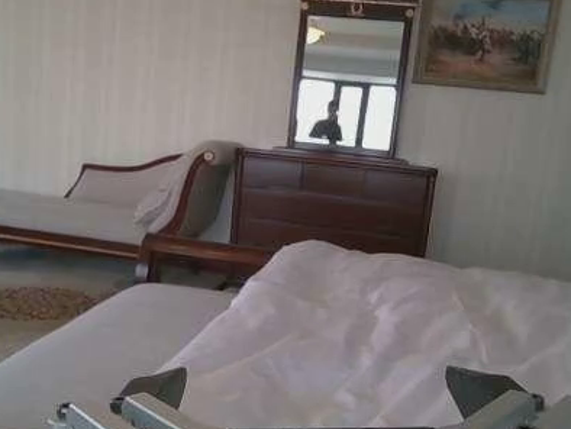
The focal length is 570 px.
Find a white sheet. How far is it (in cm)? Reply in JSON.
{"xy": [336, 338], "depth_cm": 97.8}
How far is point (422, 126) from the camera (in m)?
3.557
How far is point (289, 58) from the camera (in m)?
3.599
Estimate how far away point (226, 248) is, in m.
1.884
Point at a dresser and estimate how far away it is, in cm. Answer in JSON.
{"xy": [360, 203], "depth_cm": 323.0}
